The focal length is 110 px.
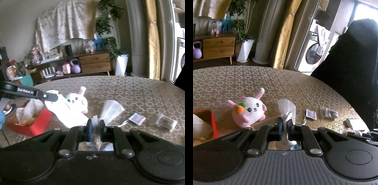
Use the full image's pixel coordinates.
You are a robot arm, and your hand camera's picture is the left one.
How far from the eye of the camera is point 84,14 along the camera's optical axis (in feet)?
5.06

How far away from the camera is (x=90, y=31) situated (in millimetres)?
1680

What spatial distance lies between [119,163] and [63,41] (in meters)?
2.10

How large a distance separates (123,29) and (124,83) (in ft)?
4.71

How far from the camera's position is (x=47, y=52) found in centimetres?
190.0

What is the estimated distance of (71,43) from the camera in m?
1.92

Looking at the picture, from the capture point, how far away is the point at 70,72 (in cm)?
193.1

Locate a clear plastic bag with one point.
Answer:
(97,141)

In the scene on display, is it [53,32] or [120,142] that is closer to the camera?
[120,142]

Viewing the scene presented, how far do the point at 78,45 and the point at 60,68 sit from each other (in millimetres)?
577

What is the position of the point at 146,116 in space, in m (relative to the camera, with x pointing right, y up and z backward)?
(0.213, -0.092, -0.369)

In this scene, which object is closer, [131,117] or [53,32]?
[131,117]

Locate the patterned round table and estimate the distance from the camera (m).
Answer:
(141, 93), 0.504 m

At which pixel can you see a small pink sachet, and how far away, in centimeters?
[136, 119], 35.8 centimeters

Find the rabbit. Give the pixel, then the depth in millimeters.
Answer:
[78, 99], 416 millimeters

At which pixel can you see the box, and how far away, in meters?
(37,122), 0.361 meters

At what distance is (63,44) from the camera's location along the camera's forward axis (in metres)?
1.91

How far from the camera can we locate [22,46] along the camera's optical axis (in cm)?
192.4

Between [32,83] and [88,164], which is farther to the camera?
[32,83]

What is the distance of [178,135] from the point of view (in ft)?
0.82

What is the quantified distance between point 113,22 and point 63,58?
1089 millimetres

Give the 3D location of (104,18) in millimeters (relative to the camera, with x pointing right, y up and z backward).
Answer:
(191, 1231, -1433)

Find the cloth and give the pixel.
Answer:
[69, 114]
